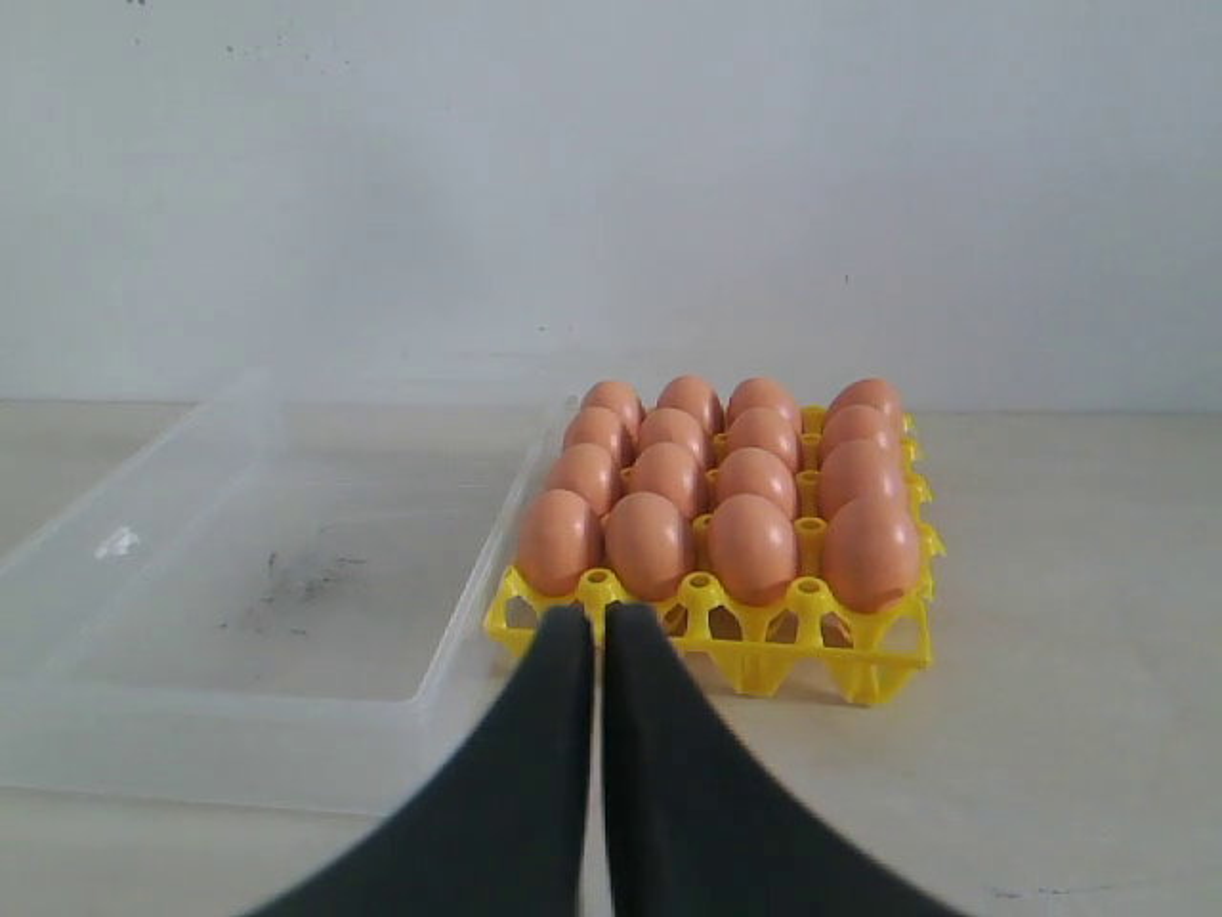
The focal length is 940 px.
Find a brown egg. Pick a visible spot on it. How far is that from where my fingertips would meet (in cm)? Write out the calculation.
Where the fingertips would meet: pixel (603, 669), depth ~ 12.0 cm
Brown egg: pixel (652, 545), depth ~ 42.4 cm
Ahead = object depth - fingertip depth = 42.4 - 12.0 = 30.4 cm
Right of the fingertips ~ 2.0 cm
Down from the fingertips ~ 2.5 cm
Straight-line distance = sqrt(ahead**2 + right**2 + down**2) = sqrt(30.4**2 + 2.0**2 + 2.5**2) = 30.6 cm
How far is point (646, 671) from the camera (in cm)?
9.7
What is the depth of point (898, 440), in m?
0.501
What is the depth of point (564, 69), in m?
0.626
